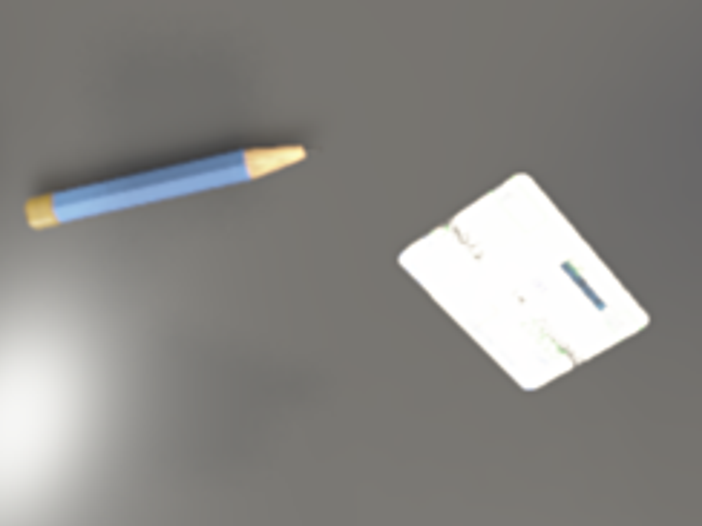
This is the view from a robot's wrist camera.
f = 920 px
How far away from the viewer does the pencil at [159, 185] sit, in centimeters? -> 30.3 centimetres
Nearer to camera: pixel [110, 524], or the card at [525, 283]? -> the card at [525, 283]
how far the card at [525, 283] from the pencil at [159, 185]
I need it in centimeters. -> 13.8 centimetres
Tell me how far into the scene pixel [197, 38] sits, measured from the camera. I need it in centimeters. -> 28.5 centimetres
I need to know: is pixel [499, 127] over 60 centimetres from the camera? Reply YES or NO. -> NO
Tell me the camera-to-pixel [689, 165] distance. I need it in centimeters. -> 32.1 centimetres
